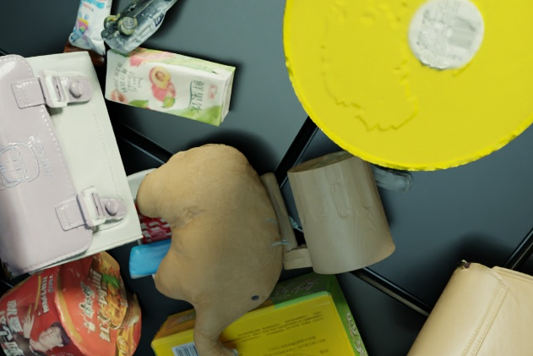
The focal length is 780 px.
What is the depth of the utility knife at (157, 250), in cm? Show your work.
Edges: (129, 256), (298, 223)
True size across the line of sight ≈ 18.4 cm
Apparent size = √((298 - 129)² + (256 - 223)²) = 172 px
Depth = focal length × true size / apparent size = 780 × 18.4 / 172 = 83.4 cm
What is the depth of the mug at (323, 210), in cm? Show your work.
Edges: (313, 158), (345, 272)
True size across the line of sight ≈ 11.8 cm
Apparent size = √((345 - 313)² + (272 - 158)²) = 118 px
Depth = focal length × true size / apparent size = 780 × 11.8 / 118 = 78.0 cm
